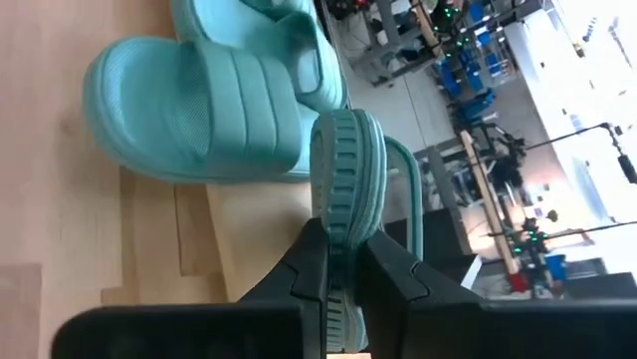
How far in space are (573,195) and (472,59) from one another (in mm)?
2331

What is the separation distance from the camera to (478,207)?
291.0cm

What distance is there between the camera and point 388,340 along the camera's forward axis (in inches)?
2.73

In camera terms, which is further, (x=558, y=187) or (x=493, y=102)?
(x=493, y=102)

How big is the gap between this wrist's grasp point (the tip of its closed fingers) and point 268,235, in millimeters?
197

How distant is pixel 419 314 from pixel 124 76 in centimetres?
20.7

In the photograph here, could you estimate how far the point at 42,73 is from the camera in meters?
0.21

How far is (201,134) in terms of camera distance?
0.685ft

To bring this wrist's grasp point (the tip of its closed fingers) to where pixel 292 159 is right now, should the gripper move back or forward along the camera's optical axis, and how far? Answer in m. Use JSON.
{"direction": "forward", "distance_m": 0.139}

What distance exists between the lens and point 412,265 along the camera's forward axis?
7.3cm

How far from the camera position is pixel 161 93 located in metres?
0.21

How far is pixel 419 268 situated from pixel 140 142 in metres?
0.17

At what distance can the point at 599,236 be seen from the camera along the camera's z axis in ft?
11.31

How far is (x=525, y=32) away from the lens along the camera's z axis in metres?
4.48

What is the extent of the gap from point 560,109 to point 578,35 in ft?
3.06

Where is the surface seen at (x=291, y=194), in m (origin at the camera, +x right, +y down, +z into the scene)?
(-0.027, 0.019, 0.343)

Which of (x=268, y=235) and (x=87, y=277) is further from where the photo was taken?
(x=268, y=235)

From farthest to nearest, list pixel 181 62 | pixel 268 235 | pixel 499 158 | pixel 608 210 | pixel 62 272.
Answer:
pixel 608 210 → pixel 499 158 → pixel 268 235 → pixel 181 62 → pixel 62 272

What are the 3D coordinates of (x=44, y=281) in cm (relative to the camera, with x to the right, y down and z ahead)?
(-15.4, 5.9, 18.2)

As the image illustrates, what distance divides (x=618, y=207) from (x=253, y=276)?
4.57m

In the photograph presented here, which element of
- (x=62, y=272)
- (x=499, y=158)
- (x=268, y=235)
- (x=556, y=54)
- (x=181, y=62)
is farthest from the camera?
(x=556, y=54)

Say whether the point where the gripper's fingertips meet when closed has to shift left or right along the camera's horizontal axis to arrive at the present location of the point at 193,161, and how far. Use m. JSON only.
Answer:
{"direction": "left", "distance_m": 0.091}

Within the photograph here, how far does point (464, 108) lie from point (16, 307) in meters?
5.45

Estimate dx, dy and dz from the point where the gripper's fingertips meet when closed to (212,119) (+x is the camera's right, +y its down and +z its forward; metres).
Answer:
(-0.076, -0.055, 0.095)

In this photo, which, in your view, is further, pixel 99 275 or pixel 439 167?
pixel 439 167

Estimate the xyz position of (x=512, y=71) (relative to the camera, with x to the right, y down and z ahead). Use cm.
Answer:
(277.7, -149.9, 456.8)

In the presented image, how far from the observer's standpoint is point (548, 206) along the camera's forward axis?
371.3 centimetres
